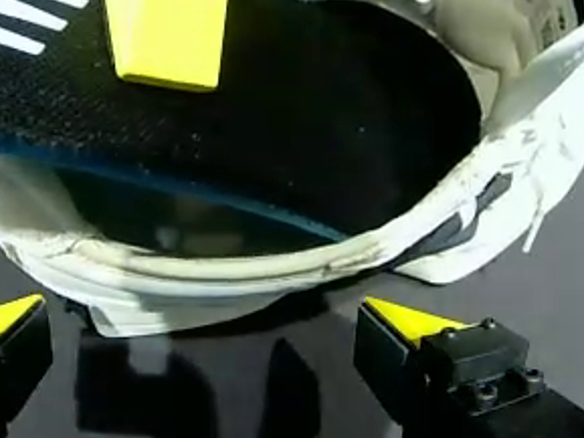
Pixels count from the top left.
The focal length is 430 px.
Operator: i need the depth for the spot at (285, 344)
A rough figure will do.
Robot: Maybe 182 millimeters.
Operator: Work out how far the spot at (102, 374) is from the camera's viewpoint. A rough figure will do.
Robot: About 163 millimeters.
Operator: camera-to-spot at (59, 257) minus camera-to-spot at (136, 45)? A rough figure will do.
Robot: Something like 28 millimeters.
Operator: What's the distance from my viewpoint to the spot at (170, 148)? A rough figure will do.
Robot: Maybe 64 millimeters.
Operator: need distance the spot at (201, 11) to the spot at (102, 374)
A rough figure will do.
Robot: The distance is about 158 millimeters.
